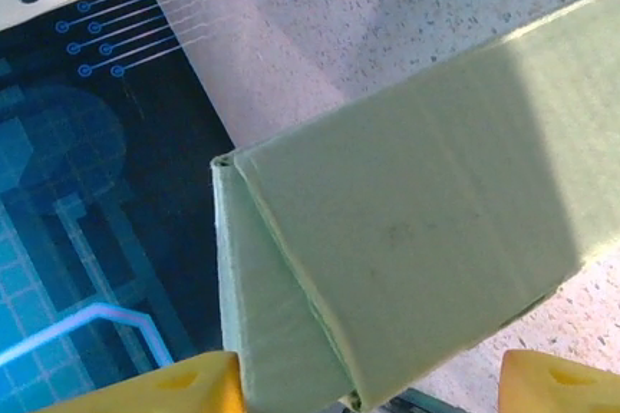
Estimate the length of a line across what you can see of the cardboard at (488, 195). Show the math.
Real span ≈ 4.1 cm
Edges: (432, 67), (536, 303)
Span in pixels = √((536 − 432)² + (303 − 67)²) = 258 px
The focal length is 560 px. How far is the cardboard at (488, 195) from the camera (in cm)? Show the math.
Depth = focal length × real span / span in pixels = 560 × 4.1 / 258 = 8.9 cm
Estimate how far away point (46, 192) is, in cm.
74.6
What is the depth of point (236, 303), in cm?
8.1
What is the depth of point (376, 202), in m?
0.084
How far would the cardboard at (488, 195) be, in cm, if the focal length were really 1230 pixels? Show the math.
Depth = focal length × real span / span in pixels = 1230 × 4.1 / 258 = 19.5 cm
